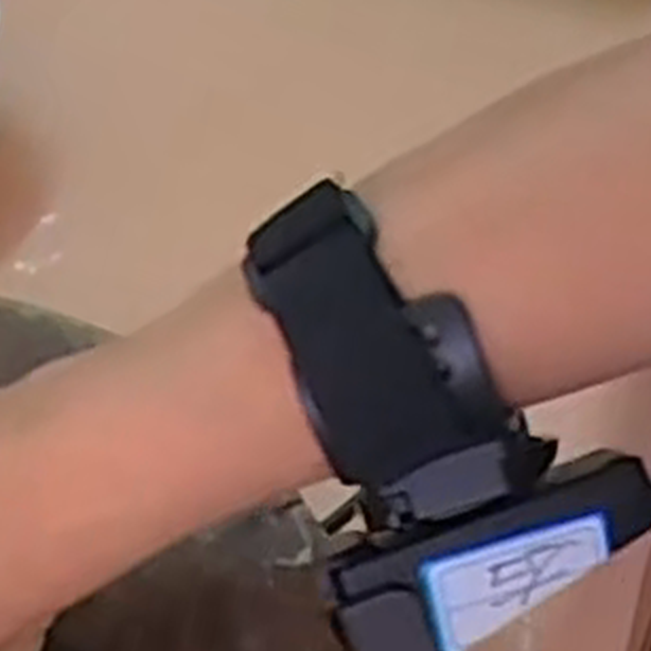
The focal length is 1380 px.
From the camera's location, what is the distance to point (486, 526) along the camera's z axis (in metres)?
0.29

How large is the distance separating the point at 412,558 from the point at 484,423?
3.8 cm

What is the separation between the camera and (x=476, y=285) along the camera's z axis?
26.2 centimetres

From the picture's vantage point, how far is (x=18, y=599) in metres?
0.28

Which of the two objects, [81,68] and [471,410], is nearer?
[471,410]

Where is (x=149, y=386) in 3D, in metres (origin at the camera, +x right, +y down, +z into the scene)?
(-0.035, 0.012, 0.278)

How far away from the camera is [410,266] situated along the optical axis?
26.4 centimetres

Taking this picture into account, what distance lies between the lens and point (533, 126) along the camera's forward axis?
0.26 m

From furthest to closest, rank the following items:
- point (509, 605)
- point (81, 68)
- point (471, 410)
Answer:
point (81, 68) → point (509, 605) → point (471, 410)

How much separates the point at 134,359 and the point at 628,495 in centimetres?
10.8

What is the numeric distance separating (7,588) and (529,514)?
0.10 meters

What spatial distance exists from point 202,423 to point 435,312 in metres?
0.05

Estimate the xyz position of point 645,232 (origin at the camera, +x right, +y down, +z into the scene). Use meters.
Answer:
(0.060, -0.018, 0.257)

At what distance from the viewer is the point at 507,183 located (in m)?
0.26

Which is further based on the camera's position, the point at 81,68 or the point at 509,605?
the point at 81,68

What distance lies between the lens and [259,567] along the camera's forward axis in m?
0.34

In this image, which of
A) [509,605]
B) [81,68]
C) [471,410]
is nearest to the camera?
[471,410]

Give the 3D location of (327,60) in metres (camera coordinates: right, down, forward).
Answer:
(0.001, -0.103, 0.533)

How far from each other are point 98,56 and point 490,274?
14.50 inches

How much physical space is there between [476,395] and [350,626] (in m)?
0.06

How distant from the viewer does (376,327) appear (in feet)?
0.85

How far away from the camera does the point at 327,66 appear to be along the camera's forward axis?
534mm
